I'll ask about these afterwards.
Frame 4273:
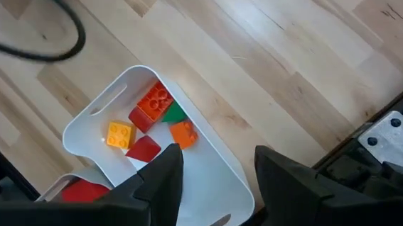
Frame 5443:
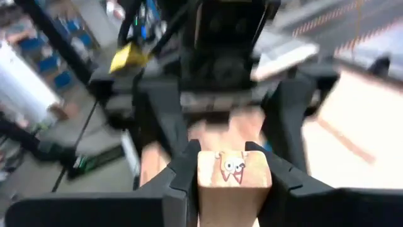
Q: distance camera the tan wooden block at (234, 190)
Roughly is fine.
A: 67 millimeters
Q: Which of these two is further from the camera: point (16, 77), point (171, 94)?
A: point (16, 77)
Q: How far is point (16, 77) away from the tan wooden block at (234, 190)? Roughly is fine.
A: 4461 millimeters
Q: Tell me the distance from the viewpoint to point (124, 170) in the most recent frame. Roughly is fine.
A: 669 millimeters
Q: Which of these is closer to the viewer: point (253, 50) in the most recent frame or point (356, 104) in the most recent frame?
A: point (253, 50) in the most recent frame
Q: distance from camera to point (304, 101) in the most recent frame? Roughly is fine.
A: 136 millimeters
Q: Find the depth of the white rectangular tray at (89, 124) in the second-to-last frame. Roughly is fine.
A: 286 millimeters
